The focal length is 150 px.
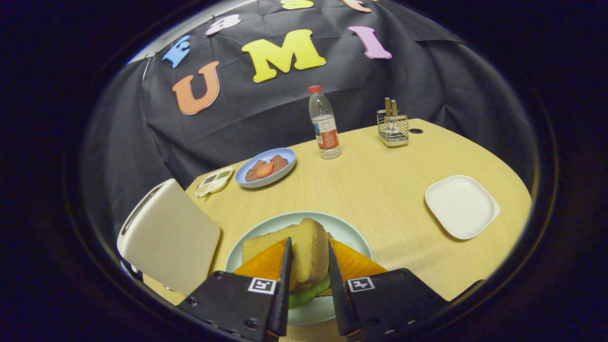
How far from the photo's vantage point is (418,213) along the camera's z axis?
0.190m

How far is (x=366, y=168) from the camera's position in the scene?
355 millimetres

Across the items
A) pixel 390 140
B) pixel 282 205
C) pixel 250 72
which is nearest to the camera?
pixel 282 205

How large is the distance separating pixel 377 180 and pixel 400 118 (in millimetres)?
219

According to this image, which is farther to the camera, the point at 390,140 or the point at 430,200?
the point at 390,140

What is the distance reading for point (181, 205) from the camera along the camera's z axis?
18.6 centimetres

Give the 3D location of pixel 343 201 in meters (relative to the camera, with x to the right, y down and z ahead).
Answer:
(0.066, 0.059, 0.282)

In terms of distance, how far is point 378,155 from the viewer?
1.299ft

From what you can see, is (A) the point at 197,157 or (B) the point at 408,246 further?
(A) the point at 197,157

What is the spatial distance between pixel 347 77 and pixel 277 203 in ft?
2.353

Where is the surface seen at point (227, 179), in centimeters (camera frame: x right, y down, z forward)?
(-30.8, 2.3, 52.6)

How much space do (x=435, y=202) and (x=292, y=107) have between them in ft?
2.312

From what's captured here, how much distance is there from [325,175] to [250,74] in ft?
2.237

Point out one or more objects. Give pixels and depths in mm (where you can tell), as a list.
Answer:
- water bottle (324, 122)
- wire holder (393, 127)
- small sauce dish (214, 182): 496 mm
- blue plate (265, 167): 459 mm
- cream toaster (168, 234)
- empty white tray (460, 206)

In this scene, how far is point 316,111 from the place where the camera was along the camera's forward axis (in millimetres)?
370

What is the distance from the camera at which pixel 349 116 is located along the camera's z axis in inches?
27.59

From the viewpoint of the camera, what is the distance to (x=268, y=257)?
97 millimetres

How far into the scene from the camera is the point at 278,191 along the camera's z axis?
38.2cm
